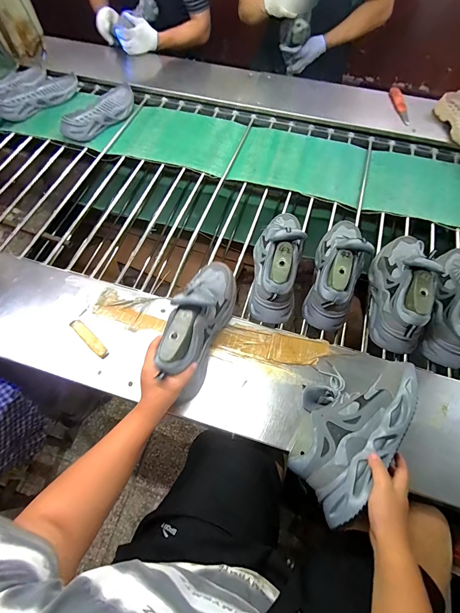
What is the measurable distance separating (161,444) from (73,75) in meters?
1.562

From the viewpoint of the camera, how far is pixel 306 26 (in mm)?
1215

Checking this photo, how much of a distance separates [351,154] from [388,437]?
97.4 cm

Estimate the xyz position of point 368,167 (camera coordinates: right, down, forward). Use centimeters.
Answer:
(47.9, -48.2, 106.5)

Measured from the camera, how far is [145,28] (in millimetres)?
1304

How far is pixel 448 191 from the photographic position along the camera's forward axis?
1.009 m

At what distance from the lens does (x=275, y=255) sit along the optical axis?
2.222 ft

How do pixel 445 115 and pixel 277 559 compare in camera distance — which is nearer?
pixel 277 559

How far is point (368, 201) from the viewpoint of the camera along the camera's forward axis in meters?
0.973

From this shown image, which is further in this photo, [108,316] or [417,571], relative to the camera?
[108,316]

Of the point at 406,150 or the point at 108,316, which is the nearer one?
the point at 108,316

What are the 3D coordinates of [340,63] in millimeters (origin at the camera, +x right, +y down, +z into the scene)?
(528, -1169, 1472)

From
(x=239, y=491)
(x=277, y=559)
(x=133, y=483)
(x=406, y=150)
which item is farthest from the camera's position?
(x=133, y=483)

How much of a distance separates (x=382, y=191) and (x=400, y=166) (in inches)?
6.47

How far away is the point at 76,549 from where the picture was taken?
1.323ft

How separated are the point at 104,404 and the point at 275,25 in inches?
71.55

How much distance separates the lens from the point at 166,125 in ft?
3.825

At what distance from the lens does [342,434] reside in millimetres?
527

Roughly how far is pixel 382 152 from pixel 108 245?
1.143m

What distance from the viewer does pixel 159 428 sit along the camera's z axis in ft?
4.282

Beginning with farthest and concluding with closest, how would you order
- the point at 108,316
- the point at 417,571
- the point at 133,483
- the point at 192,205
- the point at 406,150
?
1. the point at 192,205
2. the point at 133,483
3. the point at 406,150
4. the point at 108,316
5. the point at 417,571

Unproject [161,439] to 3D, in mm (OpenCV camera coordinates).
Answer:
(-290, 561, 1296)

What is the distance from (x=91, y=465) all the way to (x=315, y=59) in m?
1.766
